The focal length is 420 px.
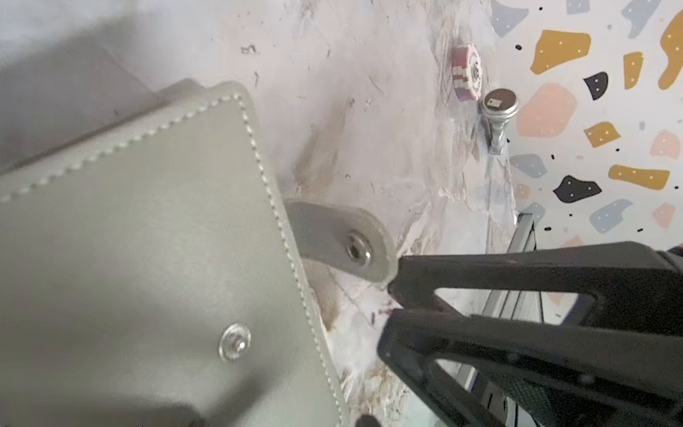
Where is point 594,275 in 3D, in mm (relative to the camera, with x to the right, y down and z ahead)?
(76, 18, 141)

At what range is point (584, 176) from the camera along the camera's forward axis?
513 mm

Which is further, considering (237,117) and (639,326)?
(639,326)

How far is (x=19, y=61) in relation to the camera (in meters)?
0.082

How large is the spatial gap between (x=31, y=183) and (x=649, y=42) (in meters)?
0.524

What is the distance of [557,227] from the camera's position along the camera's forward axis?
0.550 m

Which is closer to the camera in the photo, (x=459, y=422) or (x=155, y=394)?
(x=155, y=394)

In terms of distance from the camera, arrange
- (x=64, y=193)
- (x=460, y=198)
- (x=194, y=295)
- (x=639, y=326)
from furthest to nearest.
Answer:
(x=460, y=198) > (x=639, y=326) > (x=194, y=295) > (x=64, y=193)

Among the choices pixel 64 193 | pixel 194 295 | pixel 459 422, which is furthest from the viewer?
pixel 459 422

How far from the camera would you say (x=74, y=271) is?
70 millimetres

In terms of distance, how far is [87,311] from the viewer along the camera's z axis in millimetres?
73

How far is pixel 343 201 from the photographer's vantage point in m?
0.193

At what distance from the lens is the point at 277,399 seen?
109mm

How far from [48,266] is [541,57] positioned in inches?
20.20

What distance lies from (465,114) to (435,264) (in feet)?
0.730

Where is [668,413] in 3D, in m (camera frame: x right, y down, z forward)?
(0.067, 0.039, 0.099)

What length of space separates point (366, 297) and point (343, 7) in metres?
0.130

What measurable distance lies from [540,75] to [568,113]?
4.9 centimetres

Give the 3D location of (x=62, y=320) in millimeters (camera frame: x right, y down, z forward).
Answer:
(-51, 18, 70)

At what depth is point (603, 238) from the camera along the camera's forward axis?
534mm

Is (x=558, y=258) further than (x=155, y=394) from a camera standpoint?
Yes

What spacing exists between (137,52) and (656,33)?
19.19 inches

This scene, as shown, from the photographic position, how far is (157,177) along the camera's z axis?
7.8cm
